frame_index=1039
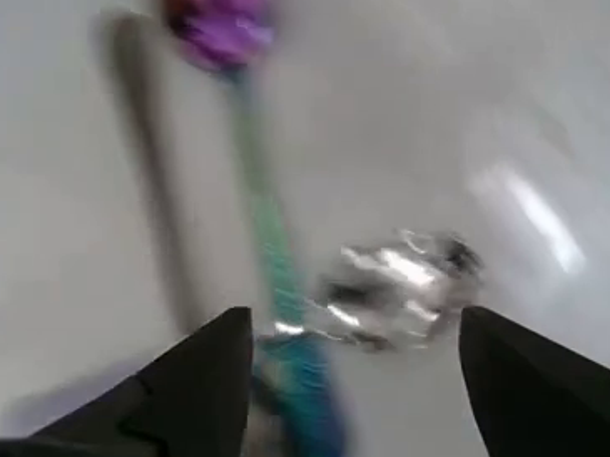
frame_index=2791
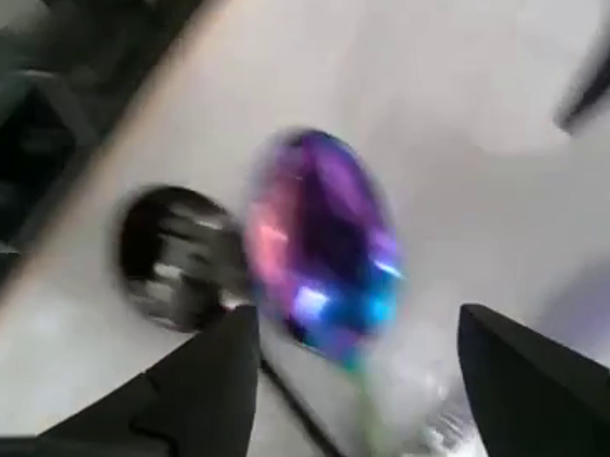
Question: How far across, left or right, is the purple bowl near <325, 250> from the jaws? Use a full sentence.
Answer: The off-center distance of the purple bowl near <325, 250> from the gripper centerline is 0.7 centimeters left.

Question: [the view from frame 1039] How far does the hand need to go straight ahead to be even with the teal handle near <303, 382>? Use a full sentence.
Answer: Measured along the approach axis, the fingertips are short of the teal handle near <303, 382> by 5.0 centimeters.

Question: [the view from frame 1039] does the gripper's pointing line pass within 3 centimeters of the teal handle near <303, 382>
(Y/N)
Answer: N.

